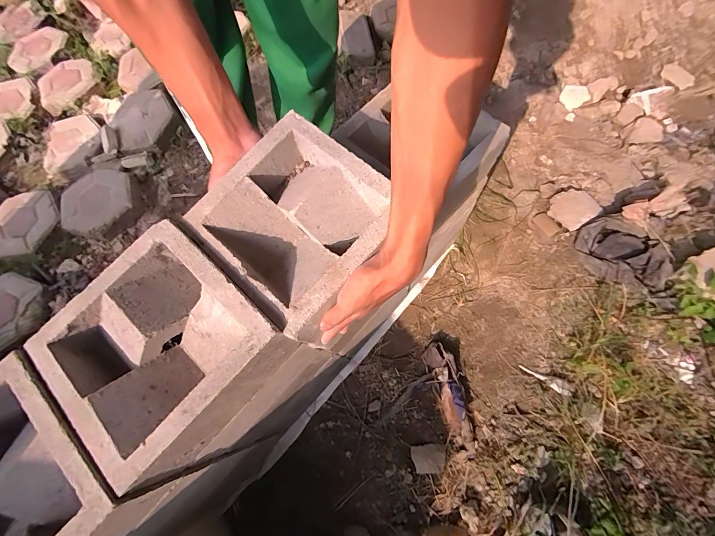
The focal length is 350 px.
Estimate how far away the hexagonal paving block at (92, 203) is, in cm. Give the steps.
Endpoints: (60, 204), (134, 204)
Physical span ≈ 21.2 cm
Span in the image = 134 - 60 = 74 px
Distance from the camera = focal length × physical span / span in the image = 350 × 21.2 / 74 = 100.3 cm
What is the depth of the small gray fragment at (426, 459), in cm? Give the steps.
Endpoints: (410, 455), (446, 455)
Physical span ≈ 7.5 cm
Span in the image = 446 - 410 = 36 px
Distance from the camera = focal length × physical span / span in the image = 350 × 7.5 / 36 = 72.9 cm
